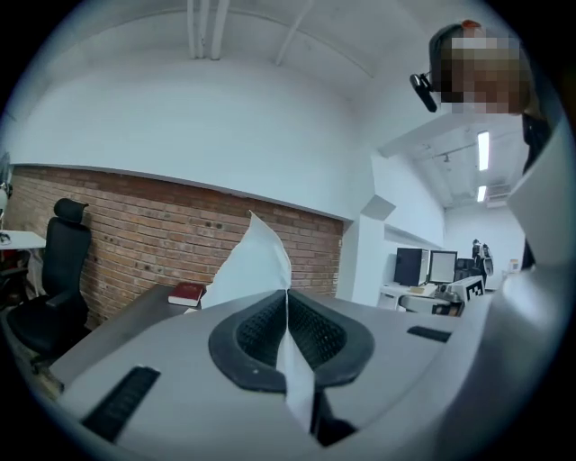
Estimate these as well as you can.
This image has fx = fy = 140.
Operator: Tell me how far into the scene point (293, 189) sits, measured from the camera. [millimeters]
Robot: Somewhere near 939 millimeters.
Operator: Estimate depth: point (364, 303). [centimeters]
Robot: Approximately 107.1 centimeters.
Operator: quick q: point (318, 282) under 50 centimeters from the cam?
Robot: No.
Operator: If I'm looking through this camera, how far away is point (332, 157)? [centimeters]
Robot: Point (332, 157) sits about 111.9 centimeters away.
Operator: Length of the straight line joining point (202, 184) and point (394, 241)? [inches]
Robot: That's roughly 89.2 inches.
